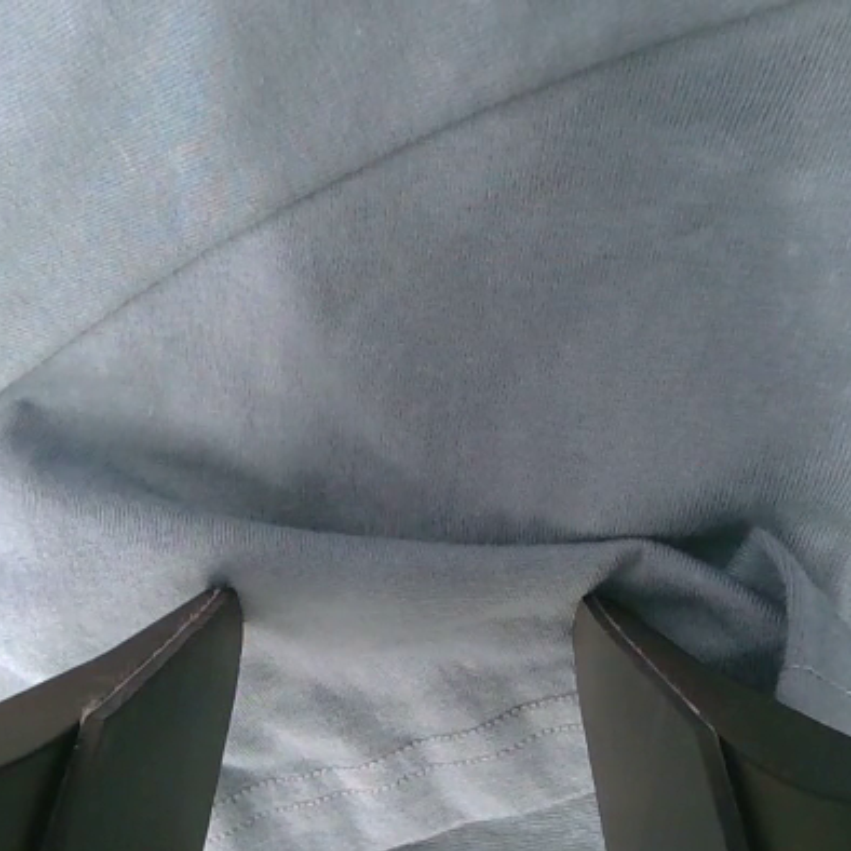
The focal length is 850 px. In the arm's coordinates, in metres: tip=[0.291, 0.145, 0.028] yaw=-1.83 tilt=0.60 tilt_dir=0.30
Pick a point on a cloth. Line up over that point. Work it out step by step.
Cloth: pixel (407, 322)
Where the gripper would land: (406, 613)
Error right in the picture: about -0.001 m
Error up in the picture: about 0.050 m
Picture right, in the arm's axes = (cos(yaw), sin(yaw)) = (cos(-1.83), sin(-1.83)) = (-0.256, -0.967)
Picture up, in the arm's axes = (-sin(yaw), cos(yaw)) = (0.967, -0.256)
Move = error right * picture right + error up * picture up = -0.001 * (-0.256, -0.967) + 0.050 * (0.967, -0.256) = (0.049, -0.012) m
Target = tip + move = (0.291, 0.145) + (0.049, -0.012) = (0.340, 0.133) m
Length of the move = sqrt(0.049^2 + (-0.012)^2) = 0.050 m
Lined up already (within 0.02 m)? 0.050 >= 0.02, so no
